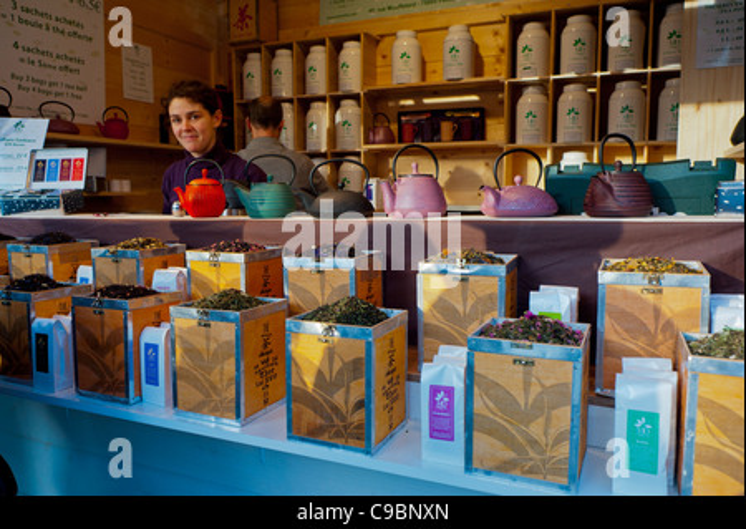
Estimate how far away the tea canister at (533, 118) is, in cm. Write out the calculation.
Edge pixels: (532, 85), (530, 144)
Actual span ≈ 37.3 cm
Apparent span = √((532 - 530)² + (144 - 85)²) = 59 px
Focal length ≈ 580 px
Depth = focal length · actual span / apparent span = 580 · 37.3 / 59 = 366.7 cm
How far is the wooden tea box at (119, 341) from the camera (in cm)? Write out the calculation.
Edge pixels: (126, 299), (126, 403)
Actual span ≈ 25.6 cm
Apparent span = 403 - 299 = 104 px
Depth = focal length · actual span / apparent span = 580 · 25.6 / 104 = 142.8 cm
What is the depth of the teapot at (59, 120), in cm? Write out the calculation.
Edge pixels: (38, 114), (75, 114)
Actual span ≈ 21.4 cm
Apparent span = 75 - 38 = 37 px
Depth = focal length · actual span / apparent span = 580 · 21.4 / 37 = 335.5 cm
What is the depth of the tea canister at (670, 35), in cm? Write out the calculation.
Edge pixels: (672, 4), (668, 67)
Actual span ≈ 36.3 cm
Apparent span = √((672 - 668)² + (67 - 4)²) = 63 px
Depth = focal length · actual span / apparent span = 580 · 36.3 / 63 = 334.2 cm
